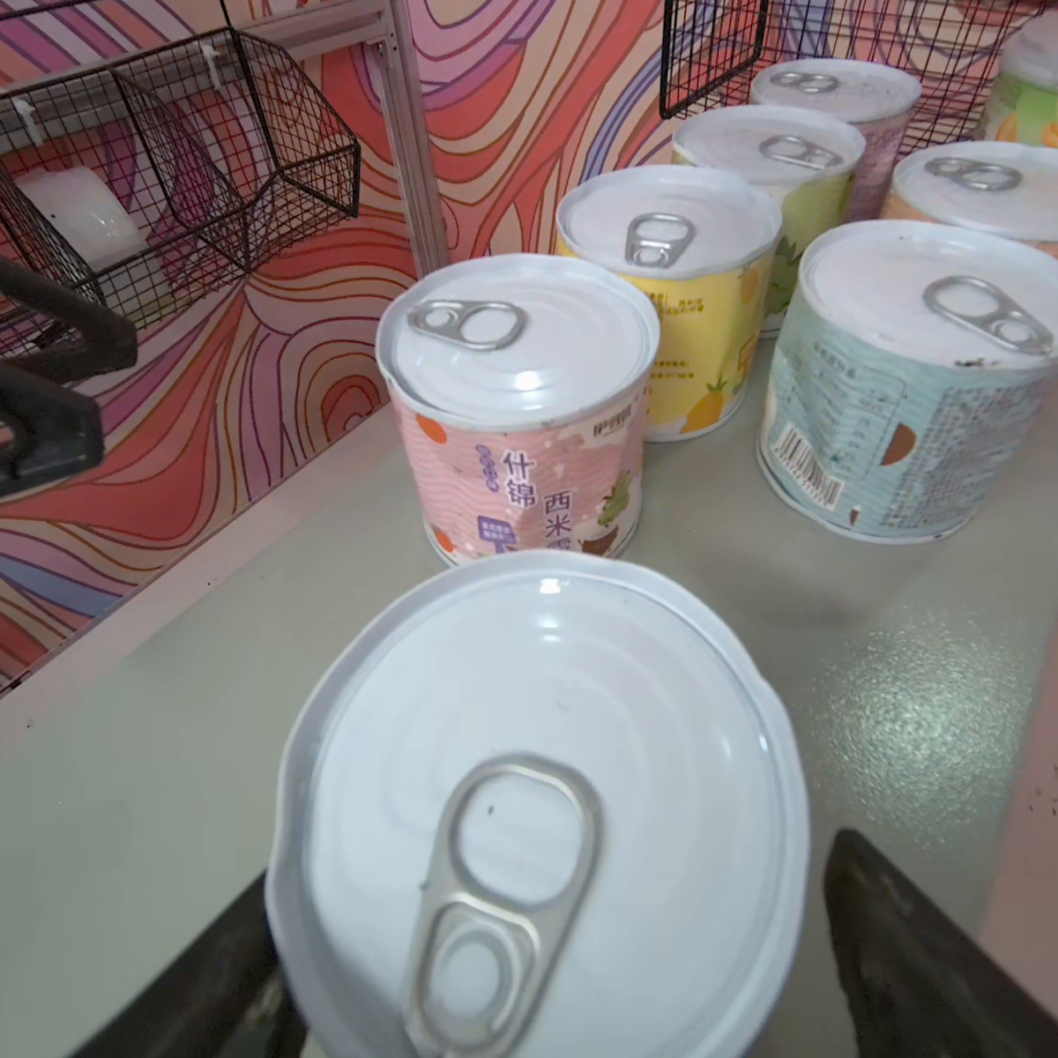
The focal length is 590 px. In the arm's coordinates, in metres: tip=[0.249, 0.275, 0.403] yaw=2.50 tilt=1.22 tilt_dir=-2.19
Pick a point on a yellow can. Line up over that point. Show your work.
Yellow can: at (674, 226)
Spot straight below the gripper: (560, 865)
Offset right in the picture ≈ 0.038 m
Offset up in the picture ≈ 0.176 m
Picture right, in the arm's axes = (cos(yaw), sin(yaw)) = (cos(2.50), sin(2.50)) = (-0.801, 0.598)
Picture up, in the arm's axes = (-sin(yaw), cos(yaw)) = (-0.598, -0.801)
Move = offset right × picture right + offset up × picture up = 0.038 × (-0.801, 0.598) + 0.176 × (-0.598, -0.801) = (-0.136, -0.118) m
Target = tip + move = (0.249, 0.275) + (-0.136, -0.118) = (0.113, 0.157) m
Distance to move = √((-0.136)² + (-0.118)²) = 0.180 m
Lined up before moving (within 0.02 m)? 0.180 ≥ 0.02, so no
